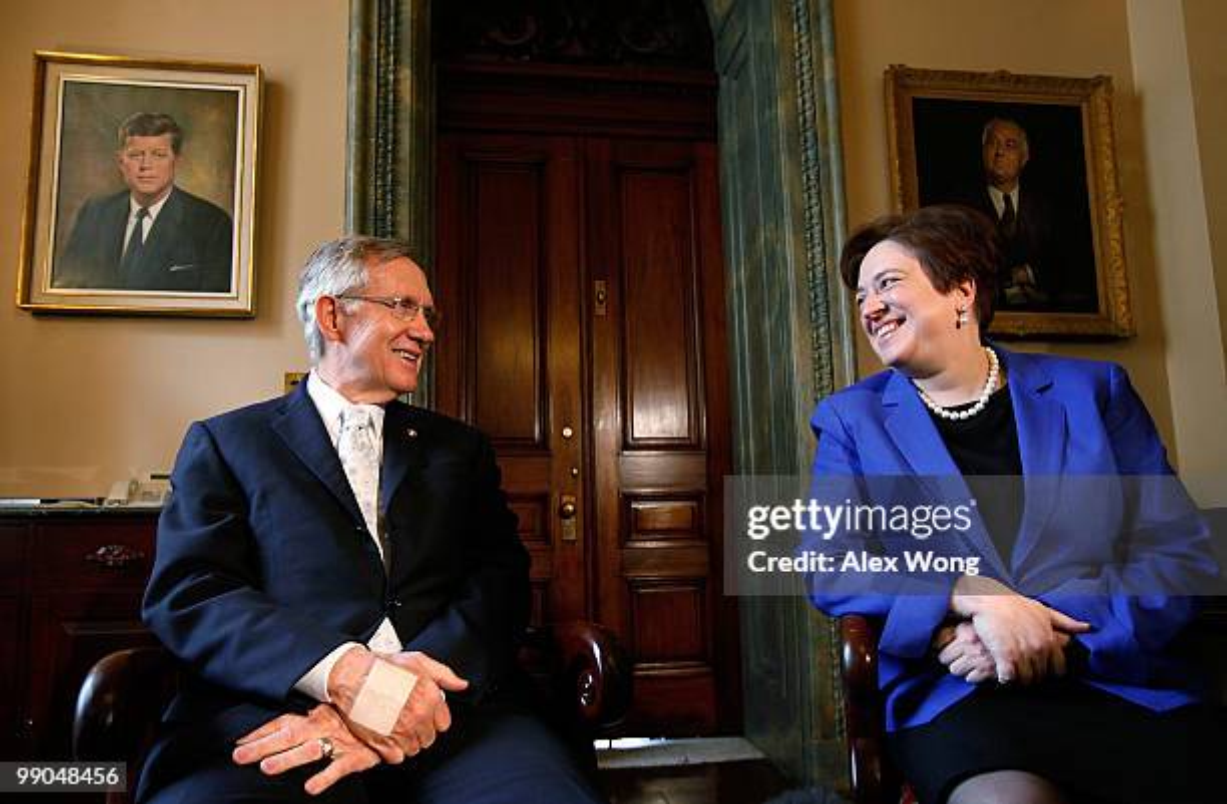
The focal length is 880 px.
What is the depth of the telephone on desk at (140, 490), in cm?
256.4
